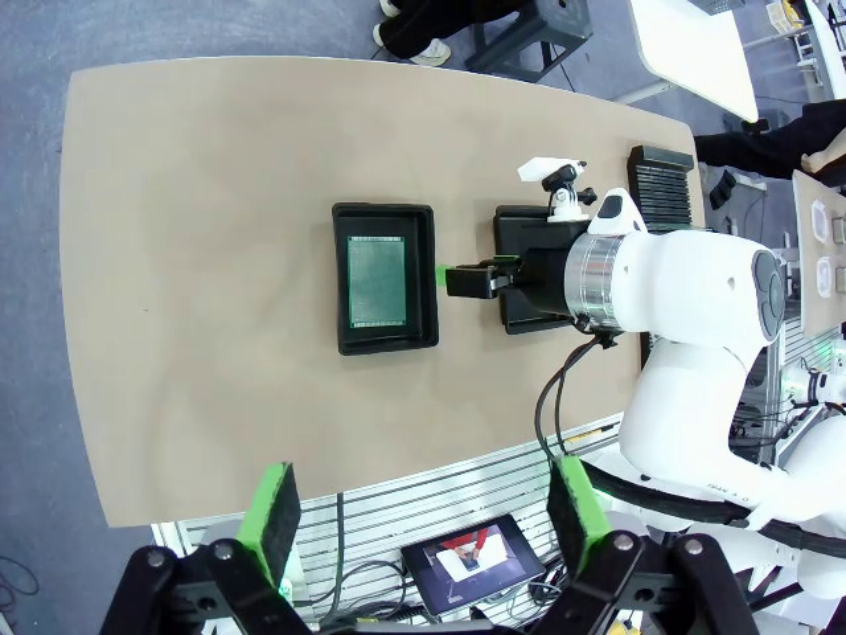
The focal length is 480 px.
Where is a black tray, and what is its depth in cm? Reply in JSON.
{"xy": [380, 238], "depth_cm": 62.8}
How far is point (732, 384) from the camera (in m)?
0.34
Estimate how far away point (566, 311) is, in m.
0.42
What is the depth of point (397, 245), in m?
0.64
